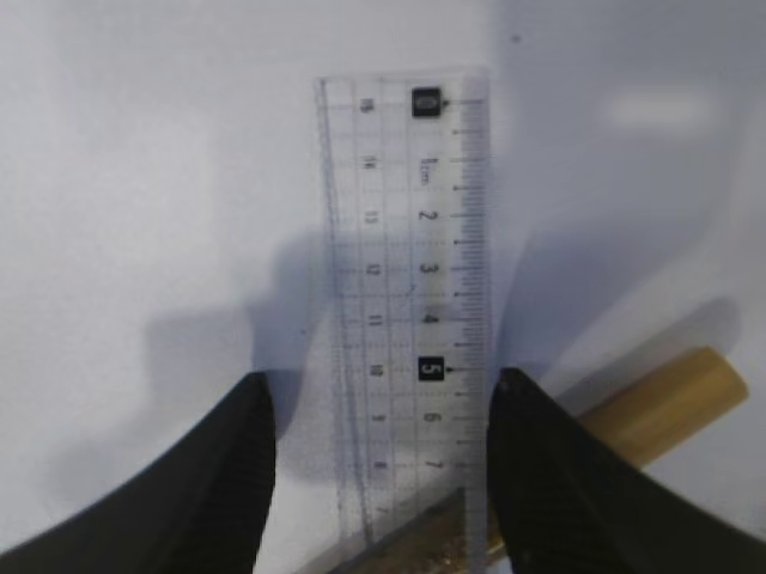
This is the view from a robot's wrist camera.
Prompt: how much distance between gripper fingers and the gold glue stick at (670,401)
Measure in mm. Leave out the unit.
Response: 58

